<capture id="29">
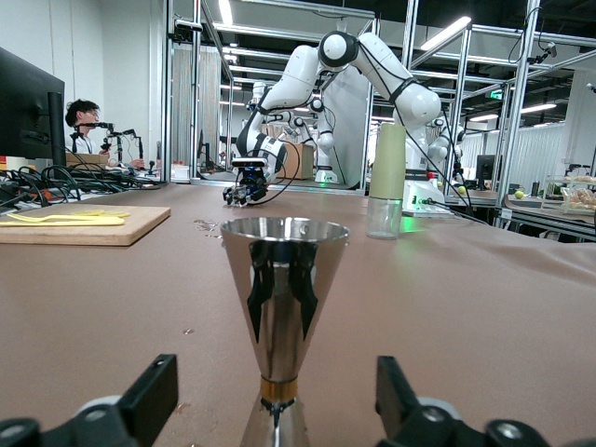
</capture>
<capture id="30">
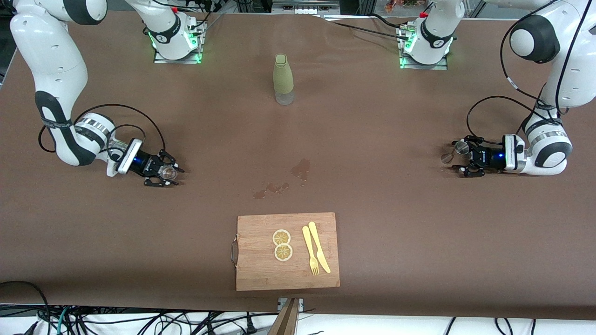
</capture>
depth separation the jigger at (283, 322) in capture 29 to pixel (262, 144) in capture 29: 1.052 m.
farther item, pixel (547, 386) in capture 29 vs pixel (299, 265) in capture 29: Pixel (547, 386) in capture 29.
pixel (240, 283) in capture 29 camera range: 0.122 m.
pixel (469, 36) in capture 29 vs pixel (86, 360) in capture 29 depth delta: 2.170 m.
